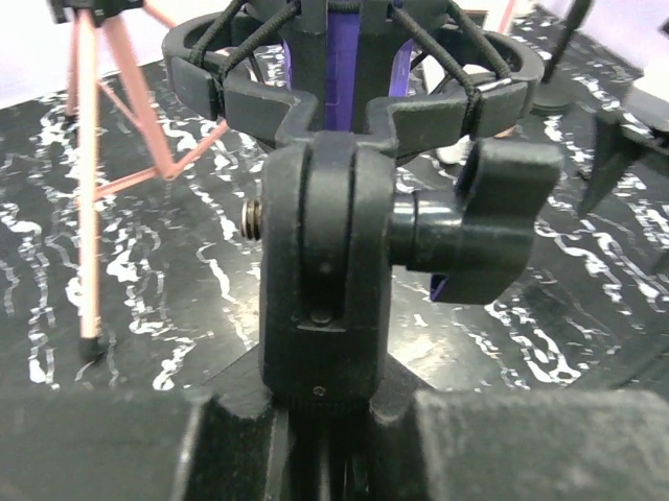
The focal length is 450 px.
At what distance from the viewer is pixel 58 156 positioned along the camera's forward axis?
0.587 m

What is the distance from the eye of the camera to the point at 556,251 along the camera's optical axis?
0.537 m

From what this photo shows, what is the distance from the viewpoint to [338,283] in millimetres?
62

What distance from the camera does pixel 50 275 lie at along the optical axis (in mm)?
489

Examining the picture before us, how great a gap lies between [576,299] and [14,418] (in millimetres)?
555

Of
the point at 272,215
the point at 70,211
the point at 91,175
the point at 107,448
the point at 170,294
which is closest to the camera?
the point at 107,448

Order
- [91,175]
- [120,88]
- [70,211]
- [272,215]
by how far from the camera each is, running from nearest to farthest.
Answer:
[272,215], [91,175], [70,211], [120,88]

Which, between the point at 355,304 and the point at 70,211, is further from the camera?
the point at 70,211

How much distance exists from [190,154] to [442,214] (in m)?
0.487

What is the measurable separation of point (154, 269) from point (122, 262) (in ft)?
0.126

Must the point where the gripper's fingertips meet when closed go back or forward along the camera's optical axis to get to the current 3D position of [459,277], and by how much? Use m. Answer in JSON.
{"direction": "back", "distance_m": 0.080}

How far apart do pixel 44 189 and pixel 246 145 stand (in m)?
0.257

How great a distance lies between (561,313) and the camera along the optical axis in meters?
0.491

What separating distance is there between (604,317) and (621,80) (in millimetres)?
452

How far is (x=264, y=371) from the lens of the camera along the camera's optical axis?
2.70 inches

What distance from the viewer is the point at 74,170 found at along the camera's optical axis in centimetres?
57.4

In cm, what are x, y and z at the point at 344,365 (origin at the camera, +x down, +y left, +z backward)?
(1.7, -0.1, -6.7)

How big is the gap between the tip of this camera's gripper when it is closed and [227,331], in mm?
338

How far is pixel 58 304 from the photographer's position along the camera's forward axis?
471 millimetres

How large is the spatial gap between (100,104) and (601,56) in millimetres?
805

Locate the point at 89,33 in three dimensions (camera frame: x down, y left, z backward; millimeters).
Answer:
(-167, 188, -342)

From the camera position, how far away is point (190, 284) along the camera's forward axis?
0.491 m

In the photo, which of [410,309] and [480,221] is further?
[410,309]

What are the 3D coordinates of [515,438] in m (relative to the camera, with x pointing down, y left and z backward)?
(0.013, -0.013, -0.032)

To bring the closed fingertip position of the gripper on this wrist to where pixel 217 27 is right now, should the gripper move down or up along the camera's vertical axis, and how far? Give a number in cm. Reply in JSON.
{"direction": "up", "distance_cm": 7.2}

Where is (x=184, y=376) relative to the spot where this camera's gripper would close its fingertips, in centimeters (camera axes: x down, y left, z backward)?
(10.3, 14.2, -28.6)

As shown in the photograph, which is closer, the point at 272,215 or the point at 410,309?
the point at 272,215
